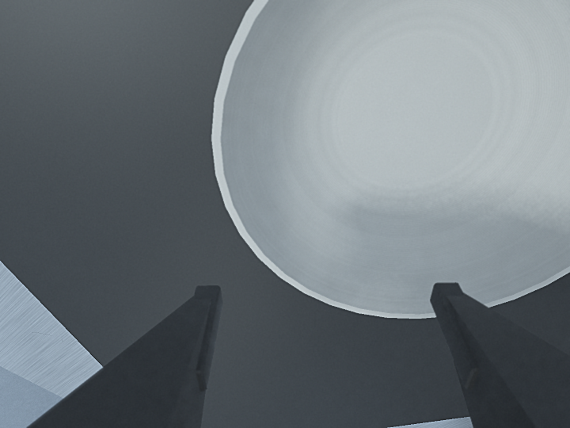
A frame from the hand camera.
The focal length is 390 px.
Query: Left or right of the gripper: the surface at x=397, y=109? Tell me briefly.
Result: Going by the photo, right.
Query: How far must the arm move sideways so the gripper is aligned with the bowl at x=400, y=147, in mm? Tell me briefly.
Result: Close to 39 millimeters to the right.
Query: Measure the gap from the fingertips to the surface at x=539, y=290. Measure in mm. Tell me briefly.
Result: Around 174 millimeters to the surface at x=539, y=290.
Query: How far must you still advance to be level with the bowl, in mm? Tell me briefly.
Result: 78 millimeters more.
